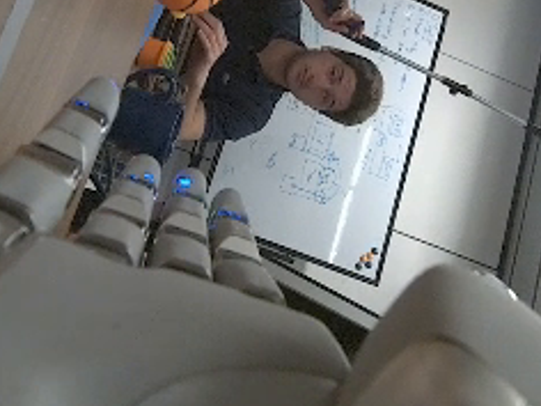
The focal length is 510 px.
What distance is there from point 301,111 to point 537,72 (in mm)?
1193

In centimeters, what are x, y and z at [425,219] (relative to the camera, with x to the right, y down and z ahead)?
(72.1, 6.1, 235.0)

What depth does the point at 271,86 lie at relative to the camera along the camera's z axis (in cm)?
142.1

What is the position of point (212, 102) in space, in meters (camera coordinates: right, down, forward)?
(-0.162, -0.265, 1.405)

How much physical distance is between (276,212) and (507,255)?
115.6cm

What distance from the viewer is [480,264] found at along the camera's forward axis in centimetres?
237.7

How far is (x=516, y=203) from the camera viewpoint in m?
2.380

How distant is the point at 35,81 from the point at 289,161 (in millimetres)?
1722

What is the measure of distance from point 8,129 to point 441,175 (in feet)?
7.512

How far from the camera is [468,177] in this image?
2.386 metres

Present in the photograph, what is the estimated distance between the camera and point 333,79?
1350 mm

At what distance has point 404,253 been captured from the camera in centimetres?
232.3

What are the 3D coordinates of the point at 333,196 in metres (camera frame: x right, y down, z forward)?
(0.256, -0.032, 2.039)

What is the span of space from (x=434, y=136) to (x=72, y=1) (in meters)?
2.253

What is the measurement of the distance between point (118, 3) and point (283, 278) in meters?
0.412

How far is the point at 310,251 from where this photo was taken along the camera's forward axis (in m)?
2.012

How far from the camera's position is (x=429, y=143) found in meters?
2.366

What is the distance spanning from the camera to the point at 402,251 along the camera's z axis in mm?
2322
